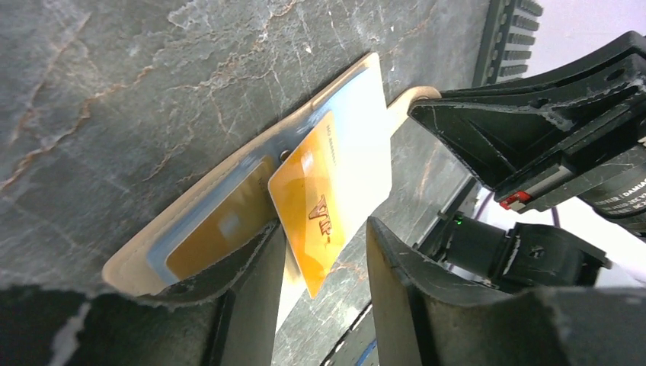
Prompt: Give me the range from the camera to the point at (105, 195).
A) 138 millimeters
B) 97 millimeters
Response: B) 97 millimeters

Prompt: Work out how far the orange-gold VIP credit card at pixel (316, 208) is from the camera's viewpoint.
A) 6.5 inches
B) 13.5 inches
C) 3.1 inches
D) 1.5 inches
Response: A) 6.5 inches

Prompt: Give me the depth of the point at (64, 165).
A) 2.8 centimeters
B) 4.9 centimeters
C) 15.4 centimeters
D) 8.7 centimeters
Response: D) 8.7 centimeters

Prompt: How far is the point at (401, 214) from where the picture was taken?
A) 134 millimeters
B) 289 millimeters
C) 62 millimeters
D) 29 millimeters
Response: B) 289 millimeters

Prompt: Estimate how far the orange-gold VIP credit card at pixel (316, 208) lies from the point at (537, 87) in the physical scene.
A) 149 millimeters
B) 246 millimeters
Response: A) 149 millimeters

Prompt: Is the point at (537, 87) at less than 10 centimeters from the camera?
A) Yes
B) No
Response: B) No

